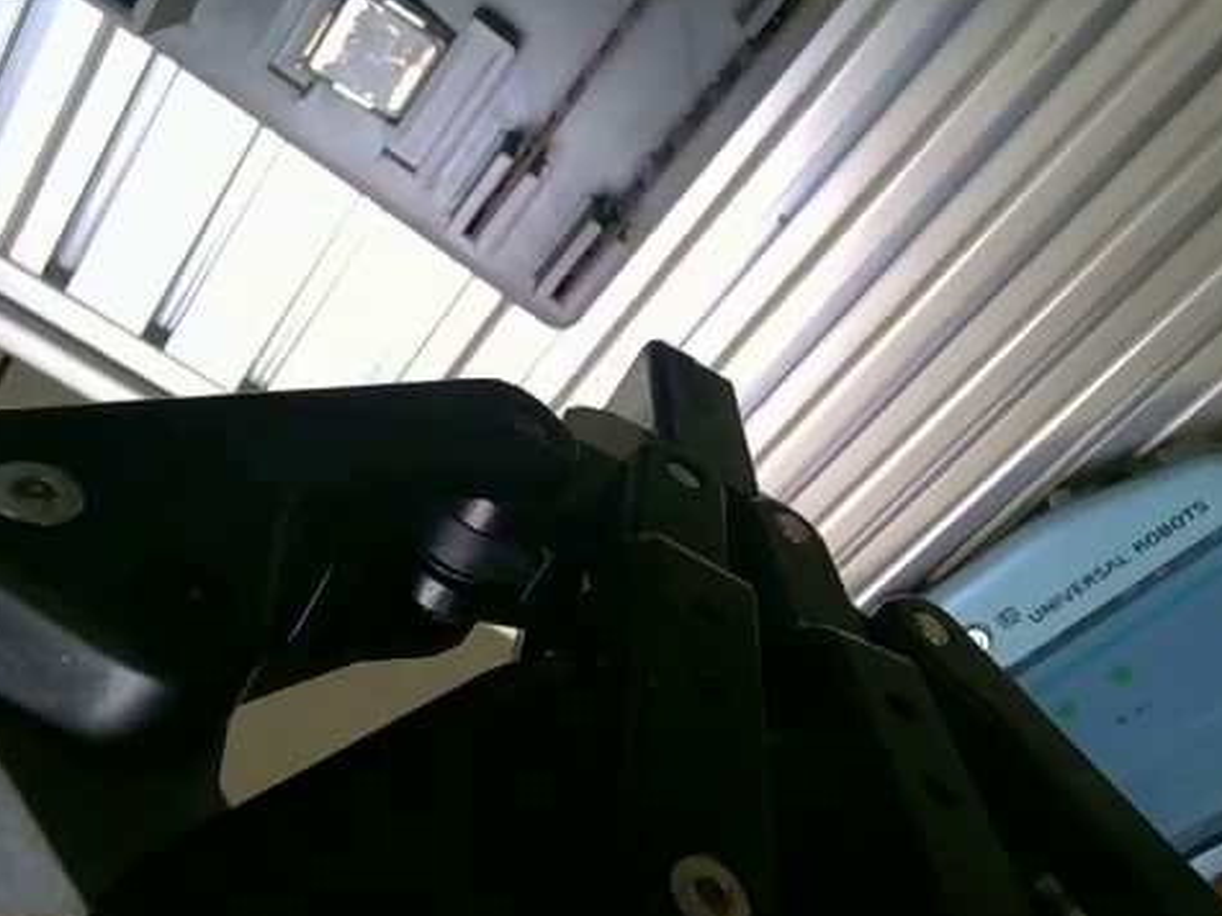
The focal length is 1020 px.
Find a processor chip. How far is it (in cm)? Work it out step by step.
Location: (376, 47)
Edges: (345, 96), (404, 3)
Apparent size = √((404 − 345)² + (96 − 3)²) = 110 px
Physical size ≈ 3.5 cm
Depth = focal length × physical size / apparent size = 1020 × 3.5 / 110 = 32.5 cm
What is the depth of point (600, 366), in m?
0.39
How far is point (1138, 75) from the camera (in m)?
0.34
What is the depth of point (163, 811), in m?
0.07
